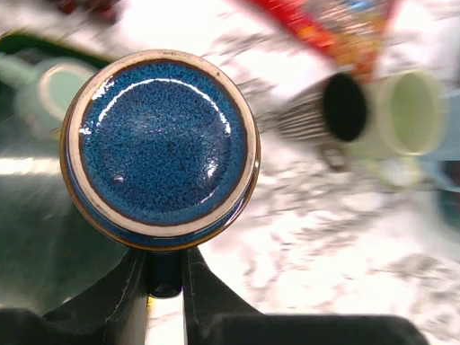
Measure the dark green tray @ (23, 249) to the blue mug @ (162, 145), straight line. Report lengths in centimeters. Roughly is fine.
27 cm
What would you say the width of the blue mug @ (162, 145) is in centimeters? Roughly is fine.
6 cm
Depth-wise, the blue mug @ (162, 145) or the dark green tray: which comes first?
the blue mug
